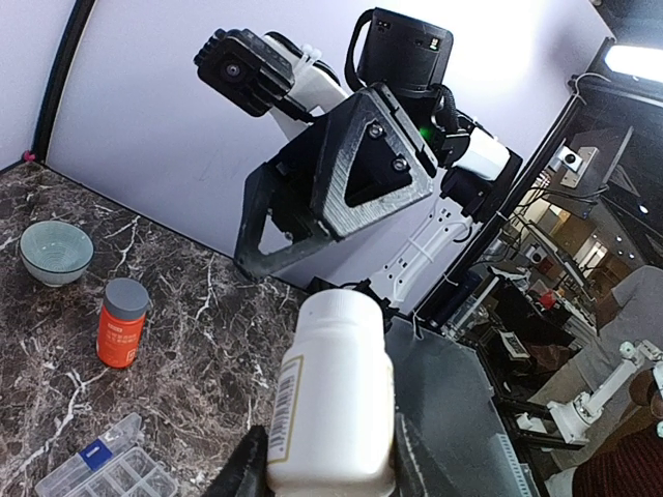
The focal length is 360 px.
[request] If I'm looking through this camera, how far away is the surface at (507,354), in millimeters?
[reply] 2687 mm
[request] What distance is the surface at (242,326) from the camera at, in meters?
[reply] 0.568 m
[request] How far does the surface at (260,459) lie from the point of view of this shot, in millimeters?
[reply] 75 mm
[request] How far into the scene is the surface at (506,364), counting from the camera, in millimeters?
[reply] 2684 mm
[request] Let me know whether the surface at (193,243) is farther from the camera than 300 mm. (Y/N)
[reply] Y
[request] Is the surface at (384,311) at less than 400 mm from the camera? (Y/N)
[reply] N
